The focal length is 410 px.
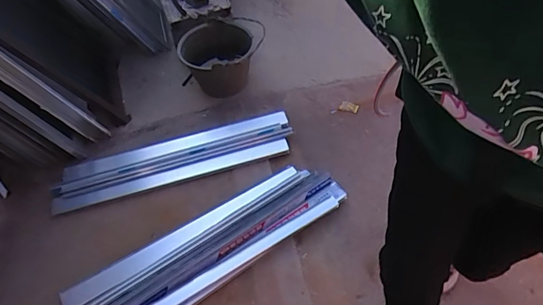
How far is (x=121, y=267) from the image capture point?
4.224 feet

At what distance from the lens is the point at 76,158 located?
1.62 m

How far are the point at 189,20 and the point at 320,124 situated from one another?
68.3 centimetres

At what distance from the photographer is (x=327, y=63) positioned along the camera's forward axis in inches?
71.62

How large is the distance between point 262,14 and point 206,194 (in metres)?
1.00

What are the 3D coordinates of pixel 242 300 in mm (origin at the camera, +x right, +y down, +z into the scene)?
(-85, 441, 1224)

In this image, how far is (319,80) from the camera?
5.784ft

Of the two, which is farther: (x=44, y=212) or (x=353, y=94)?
(x=353, y=94)

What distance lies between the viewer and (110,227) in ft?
4.57

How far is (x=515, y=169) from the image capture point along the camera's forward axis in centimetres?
45.2

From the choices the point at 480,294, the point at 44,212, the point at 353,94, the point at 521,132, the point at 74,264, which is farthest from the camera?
the point at 353,94

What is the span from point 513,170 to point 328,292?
0.88 meters

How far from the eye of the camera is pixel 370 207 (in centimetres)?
135.7

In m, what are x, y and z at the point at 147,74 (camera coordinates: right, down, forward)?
(-0.563, -0.356, 1.870)

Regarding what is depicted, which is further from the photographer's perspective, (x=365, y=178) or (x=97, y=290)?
(x=365, y=178)

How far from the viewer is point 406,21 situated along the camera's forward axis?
11.43 inches

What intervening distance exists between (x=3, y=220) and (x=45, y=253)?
24.3 cm

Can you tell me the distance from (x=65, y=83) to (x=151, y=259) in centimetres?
75.3

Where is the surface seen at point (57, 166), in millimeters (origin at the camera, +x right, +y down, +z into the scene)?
(-822, 53, 1582)

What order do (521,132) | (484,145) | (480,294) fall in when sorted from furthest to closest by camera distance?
(480,294) > (484,145) > (521,132)

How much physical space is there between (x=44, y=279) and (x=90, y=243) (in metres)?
0.18

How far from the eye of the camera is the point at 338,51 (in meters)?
1.83

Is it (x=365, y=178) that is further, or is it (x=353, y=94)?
(x=353, y=94)
